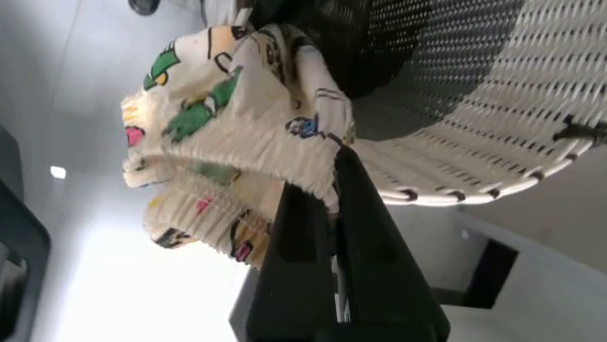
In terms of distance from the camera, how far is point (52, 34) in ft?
1.537

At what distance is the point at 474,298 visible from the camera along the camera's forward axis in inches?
43.44

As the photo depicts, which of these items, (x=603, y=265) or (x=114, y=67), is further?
(x=603, y=265)

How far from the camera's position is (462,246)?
42.00 inches

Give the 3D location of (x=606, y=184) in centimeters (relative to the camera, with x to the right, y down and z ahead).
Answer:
(63.8, 2.9, 75.6)

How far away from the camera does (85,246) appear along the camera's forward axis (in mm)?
584

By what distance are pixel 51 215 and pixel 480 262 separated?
1.128 m

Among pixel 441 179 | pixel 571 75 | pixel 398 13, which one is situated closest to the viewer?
pixel 441 179

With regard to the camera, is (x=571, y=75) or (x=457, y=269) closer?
(x=571, y=75)

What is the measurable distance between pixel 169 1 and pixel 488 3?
44.9 centimetres

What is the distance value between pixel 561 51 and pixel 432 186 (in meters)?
0.227

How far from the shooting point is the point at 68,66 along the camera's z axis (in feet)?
1.606

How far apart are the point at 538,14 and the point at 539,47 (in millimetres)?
48

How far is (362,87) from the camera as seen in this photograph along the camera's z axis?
0.601m

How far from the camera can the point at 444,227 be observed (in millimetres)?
998

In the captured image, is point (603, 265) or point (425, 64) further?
point (603, 265)

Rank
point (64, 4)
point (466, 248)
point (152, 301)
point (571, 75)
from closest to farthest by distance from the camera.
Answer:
point (571, 75), point (64, 4), point (152, 301), point (466, 248)

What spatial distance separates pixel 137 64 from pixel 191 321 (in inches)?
20.16

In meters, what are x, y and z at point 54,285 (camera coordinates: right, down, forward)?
(-0.420, 0.192, 0.581)

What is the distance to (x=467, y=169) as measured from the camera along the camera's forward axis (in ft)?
0.997

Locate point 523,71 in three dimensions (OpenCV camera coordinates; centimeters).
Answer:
(23.5, -10.6, 37.8)

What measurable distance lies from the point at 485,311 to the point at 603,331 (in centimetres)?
27.0

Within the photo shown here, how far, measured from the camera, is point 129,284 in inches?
25.28
